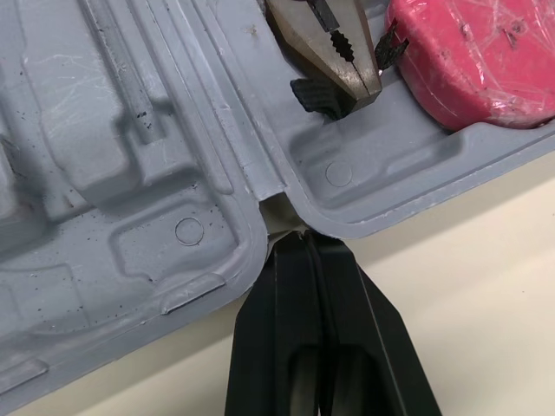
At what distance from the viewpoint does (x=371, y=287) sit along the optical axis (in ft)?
0.238

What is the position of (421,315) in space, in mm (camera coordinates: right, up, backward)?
(46, -33, -108)

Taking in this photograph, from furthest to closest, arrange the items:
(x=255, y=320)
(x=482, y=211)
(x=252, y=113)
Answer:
(x=482, y=211) > (x=252, y=113) > (x=255, y=320)

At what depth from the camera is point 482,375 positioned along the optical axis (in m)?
0.105

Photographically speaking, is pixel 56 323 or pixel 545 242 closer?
pixel 56 323

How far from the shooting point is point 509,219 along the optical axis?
0.370 feet

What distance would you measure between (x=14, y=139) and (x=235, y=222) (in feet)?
0.214

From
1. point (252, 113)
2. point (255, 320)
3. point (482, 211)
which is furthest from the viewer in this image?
point (482, 211)

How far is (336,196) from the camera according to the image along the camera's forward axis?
10.3 centimetres

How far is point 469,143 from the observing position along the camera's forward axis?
0.090m

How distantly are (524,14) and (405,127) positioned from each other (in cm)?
4.4

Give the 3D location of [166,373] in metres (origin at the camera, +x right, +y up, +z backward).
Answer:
(-0.033, -0.049, -0.103)

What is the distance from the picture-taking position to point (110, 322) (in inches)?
3.27

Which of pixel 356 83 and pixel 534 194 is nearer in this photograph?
pixel 356 83

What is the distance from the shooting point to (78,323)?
0.301ft

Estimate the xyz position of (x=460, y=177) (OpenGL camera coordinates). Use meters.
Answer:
(0.048, 0.009, -0.087)

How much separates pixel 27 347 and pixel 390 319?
8.7 centimetres

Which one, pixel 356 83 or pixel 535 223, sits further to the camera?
pixel 535 223

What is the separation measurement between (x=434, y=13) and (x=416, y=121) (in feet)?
0.102

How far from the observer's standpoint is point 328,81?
9.4cm

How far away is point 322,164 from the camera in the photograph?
0.346 feet

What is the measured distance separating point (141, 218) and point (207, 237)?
2.0 centimetres
